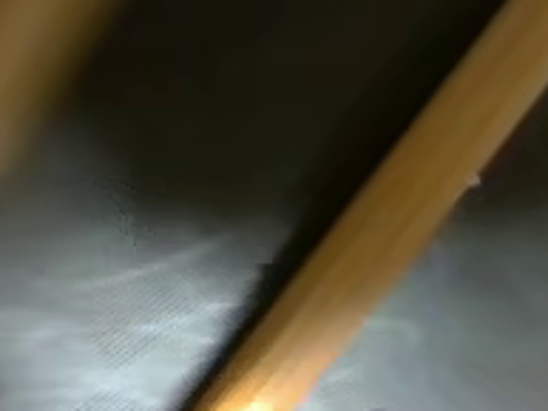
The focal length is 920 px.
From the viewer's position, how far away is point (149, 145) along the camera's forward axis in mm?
85

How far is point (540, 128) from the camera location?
3.35 inches

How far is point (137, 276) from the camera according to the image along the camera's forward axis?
91 millimetres

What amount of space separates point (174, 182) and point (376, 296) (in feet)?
0.076

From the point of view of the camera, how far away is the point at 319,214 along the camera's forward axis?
88mm

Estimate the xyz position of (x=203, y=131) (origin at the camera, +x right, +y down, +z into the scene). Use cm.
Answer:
(-0.6, -0.7, 8.4)

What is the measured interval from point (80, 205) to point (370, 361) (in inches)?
1.32

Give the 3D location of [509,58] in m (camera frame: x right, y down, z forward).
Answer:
(0.021, -0.013, 0.081)

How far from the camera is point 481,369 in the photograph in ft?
0.319

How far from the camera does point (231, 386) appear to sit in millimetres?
97

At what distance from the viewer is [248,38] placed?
8.0 centimetres

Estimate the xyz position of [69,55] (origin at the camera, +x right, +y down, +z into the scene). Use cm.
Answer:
(-1.8, -1.3, 8.1)

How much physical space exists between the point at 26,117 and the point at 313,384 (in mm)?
40

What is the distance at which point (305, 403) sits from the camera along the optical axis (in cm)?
9.8

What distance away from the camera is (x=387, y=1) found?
0.079 meters

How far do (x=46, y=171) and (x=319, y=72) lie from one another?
0.027m

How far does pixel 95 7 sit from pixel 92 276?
0.027 metres

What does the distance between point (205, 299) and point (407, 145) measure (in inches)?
0.99
